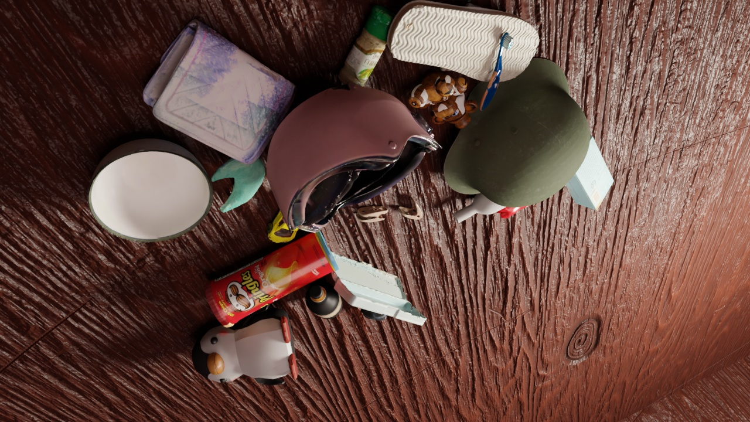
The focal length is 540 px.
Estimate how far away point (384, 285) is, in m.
0.99
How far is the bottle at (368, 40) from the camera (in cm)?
72.9
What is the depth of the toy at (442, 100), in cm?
82.3
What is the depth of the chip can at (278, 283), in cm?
92.3
